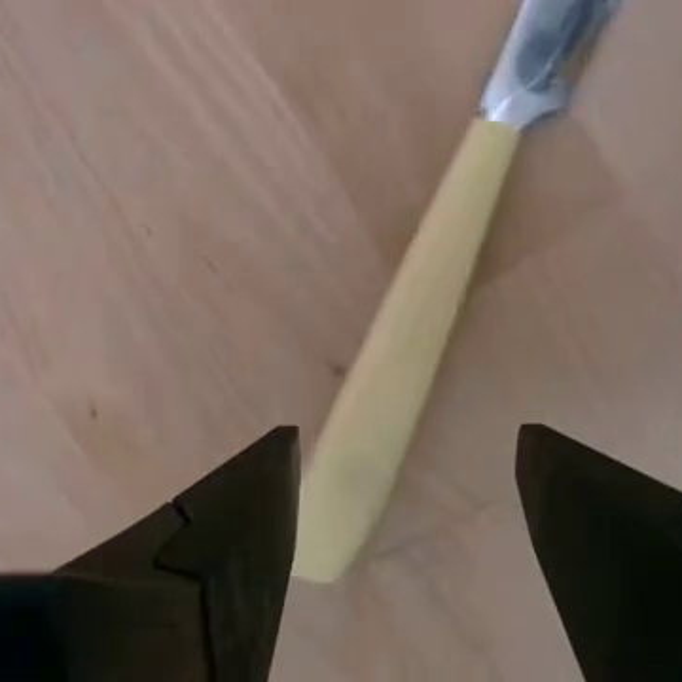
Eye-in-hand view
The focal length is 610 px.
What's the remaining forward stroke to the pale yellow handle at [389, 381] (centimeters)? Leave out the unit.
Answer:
3.1
